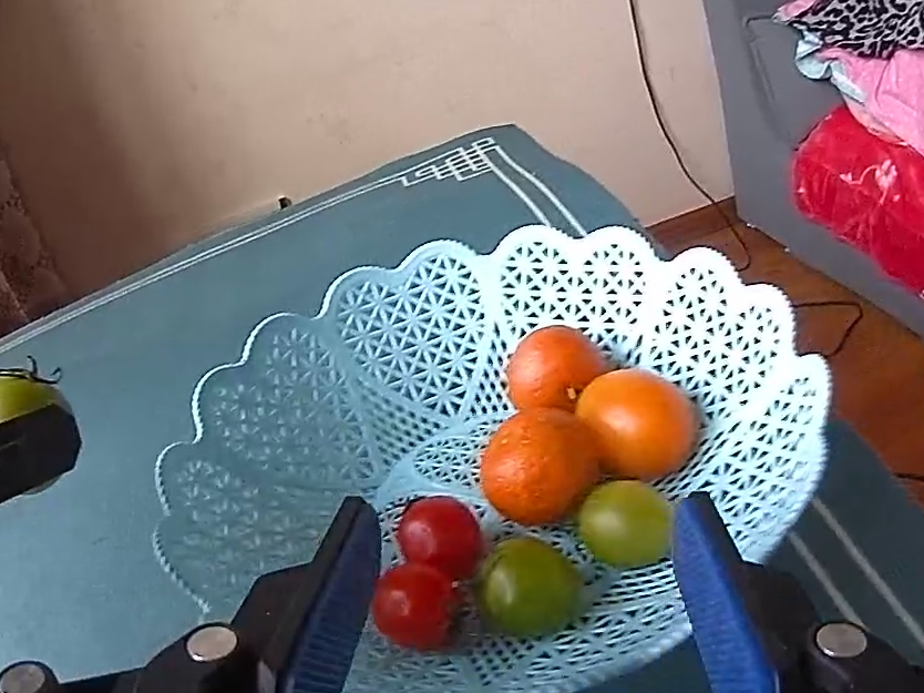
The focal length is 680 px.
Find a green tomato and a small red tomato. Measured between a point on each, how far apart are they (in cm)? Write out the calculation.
Green tomato: at (628, 521), depth ≈ 19.1 cm
Small red tomato: at (437, 531), depth ≈ 19.7 cm
Gap across the image ≈ 5.7 cm
Depth gap = 19.7 - 19.1 = 0.6 cm
Total distance = √(gap across the image² + depth gap²) = √(5.7² + 0.6²) = 5.7 cm
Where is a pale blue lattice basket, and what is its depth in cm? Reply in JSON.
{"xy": [381, 396], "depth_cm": 28.0}
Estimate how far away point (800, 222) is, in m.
1.546
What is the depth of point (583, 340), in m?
0.254
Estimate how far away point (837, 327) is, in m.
1.350
